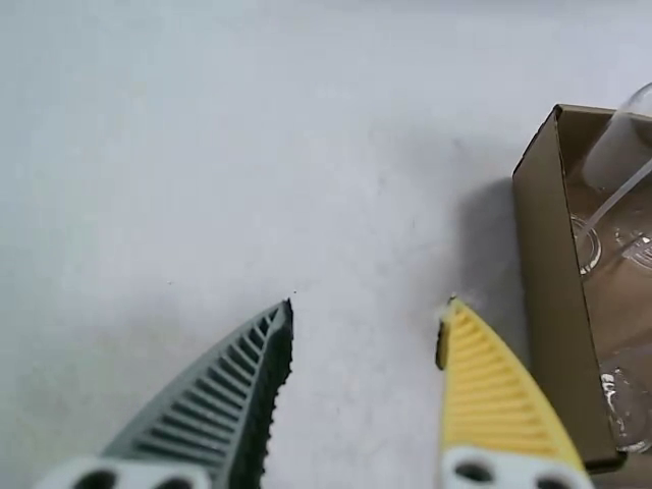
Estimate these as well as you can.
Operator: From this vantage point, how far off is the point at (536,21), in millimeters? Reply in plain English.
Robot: Seen from the camera, the point at (536,21) lies at a depth of 360mm.
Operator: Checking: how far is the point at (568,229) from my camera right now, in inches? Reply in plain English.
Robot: Looking through the camera, the point at (568,229) is about 7.5in away.
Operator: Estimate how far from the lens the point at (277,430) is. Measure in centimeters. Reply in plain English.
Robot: The camera sees the point at (277,430) at a depth of 19.0cm.
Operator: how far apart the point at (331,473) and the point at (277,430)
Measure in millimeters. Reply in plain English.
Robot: The segment joining the point at (331,473) and the point at (277,430) has a length of 27mm.
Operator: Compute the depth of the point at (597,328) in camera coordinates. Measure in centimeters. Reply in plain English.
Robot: In camera coordinates, the point at (597,328) has a depth of 22.0cm.
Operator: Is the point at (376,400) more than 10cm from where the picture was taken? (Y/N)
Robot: Y
